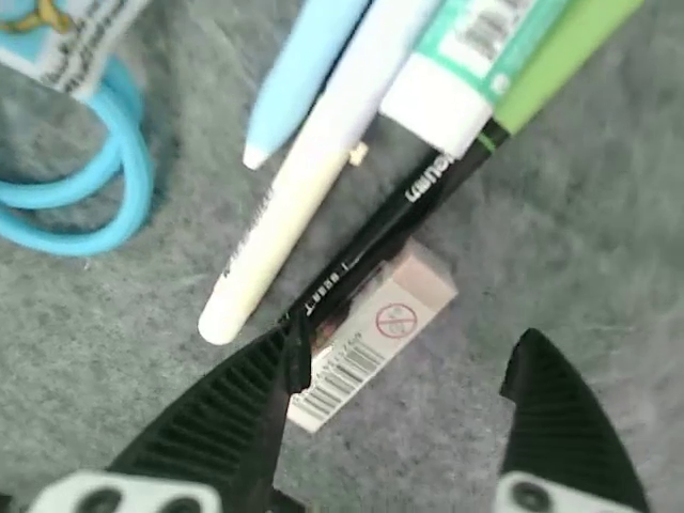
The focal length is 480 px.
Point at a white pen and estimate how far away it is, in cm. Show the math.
Position in the image: (306, 182)
Edge pixels: (288, 151), (336, 178)
Size in pixels = sqrt((336 - 288)^2 + (178 - 151)^2) = 55 px
Actual size: about 1.2 cm
Depth = focal length * actual size / size in pixels = 480 * 1.2 / 55 = 10.5 cm
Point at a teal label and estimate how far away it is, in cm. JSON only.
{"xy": [481, 63], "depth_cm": 8.7}
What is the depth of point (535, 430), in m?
0.090
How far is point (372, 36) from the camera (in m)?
0.096
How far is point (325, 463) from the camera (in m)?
0.158
